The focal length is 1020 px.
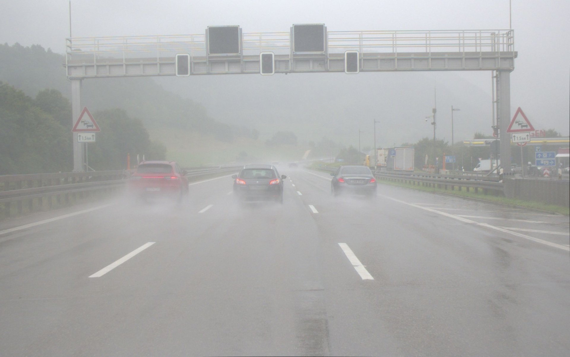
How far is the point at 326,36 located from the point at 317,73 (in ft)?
5.44

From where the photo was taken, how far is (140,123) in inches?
1625

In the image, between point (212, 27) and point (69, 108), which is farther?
point (212, 27)

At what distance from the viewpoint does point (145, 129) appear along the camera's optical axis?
41.3 metres

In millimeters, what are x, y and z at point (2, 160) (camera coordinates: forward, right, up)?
(40331, -11119, 549)

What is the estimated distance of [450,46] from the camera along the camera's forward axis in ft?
147

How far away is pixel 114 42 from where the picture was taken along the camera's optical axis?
40.9 m

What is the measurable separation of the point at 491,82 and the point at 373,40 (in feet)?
19.7

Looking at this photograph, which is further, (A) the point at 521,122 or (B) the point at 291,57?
(B) the point at 291,57

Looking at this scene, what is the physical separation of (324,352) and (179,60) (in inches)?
563

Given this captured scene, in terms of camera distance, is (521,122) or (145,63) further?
(145,63)

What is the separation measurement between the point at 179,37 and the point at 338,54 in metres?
7.02

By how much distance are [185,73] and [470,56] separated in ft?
41.3

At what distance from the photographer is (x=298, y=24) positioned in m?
44.6

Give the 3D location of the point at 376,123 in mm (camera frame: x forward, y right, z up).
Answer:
(44802, 4117, 2238)

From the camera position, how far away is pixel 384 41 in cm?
4543

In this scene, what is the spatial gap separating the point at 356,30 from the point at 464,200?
351 inches

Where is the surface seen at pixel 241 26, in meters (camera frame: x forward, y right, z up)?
(44.59, -1.81, 6.47)

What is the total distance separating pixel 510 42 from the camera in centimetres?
4496

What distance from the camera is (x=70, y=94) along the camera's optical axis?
4074 cm

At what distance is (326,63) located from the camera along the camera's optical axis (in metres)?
44.9
